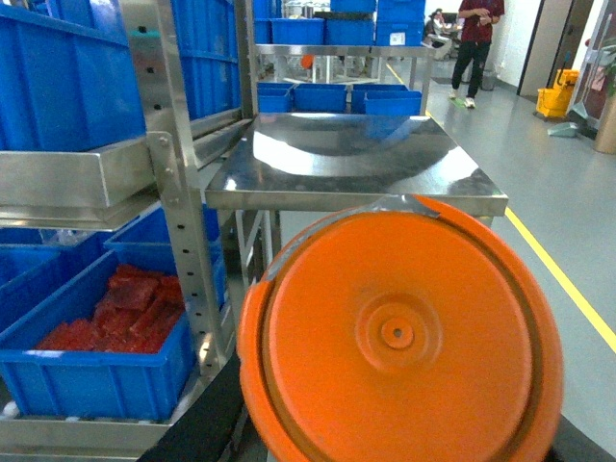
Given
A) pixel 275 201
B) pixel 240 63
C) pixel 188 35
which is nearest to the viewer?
pixel 275 201

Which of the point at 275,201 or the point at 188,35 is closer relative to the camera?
the point at 275,201

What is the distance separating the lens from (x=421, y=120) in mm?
1177

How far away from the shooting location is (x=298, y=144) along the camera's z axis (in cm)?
95.9

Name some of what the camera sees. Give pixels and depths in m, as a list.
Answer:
- orange cap [398, 338]: 0.065 m

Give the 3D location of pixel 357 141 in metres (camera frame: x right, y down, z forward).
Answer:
(0.109, -0.254, 0.990)

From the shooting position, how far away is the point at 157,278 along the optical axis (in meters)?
1.103

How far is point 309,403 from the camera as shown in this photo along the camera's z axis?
0.208 ft

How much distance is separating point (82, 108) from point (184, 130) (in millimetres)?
146

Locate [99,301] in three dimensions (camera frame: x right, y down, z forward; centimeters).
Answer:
(-58.8, 16.8, 105.3)

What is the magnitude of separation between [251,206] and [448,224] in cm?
66.4

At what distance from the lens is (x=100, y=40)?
0.594m

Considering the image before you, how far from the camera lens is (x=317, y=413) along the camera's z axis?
0.206 feet

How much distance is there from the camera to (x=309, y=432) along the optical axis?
0.203ft

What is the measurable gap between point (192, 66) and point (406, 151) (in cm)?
53.7

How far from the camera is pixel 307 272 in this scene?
0.066 metres

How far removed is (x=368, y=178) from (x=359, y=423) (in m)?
0.730

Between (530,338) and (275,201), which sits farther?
(275,201)
